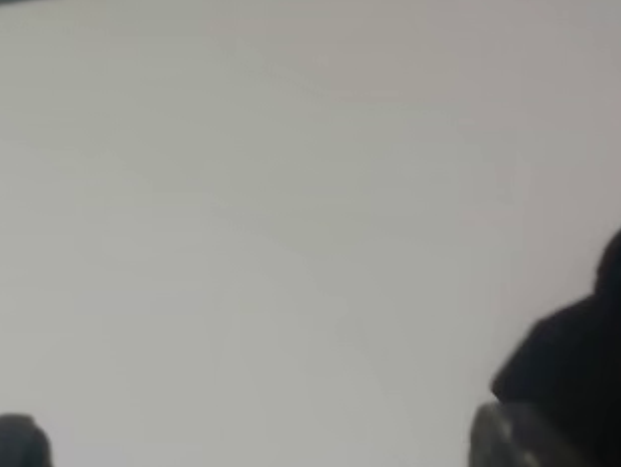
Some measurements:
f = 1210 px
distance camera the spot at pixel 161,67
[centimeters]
Roughly 69.4 cm
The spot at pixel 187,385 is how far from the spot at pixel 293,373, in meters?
Roughly 0.050 m
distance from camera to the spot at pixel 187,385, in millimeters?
Roughly 571 mm
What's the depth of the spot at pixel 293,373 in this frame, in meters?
Roughly 0.580 m
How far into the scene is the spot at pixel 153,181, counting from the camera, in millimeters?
Roughly 642 mm
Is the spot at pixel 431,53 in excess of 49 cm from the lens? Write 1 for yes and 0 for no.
1
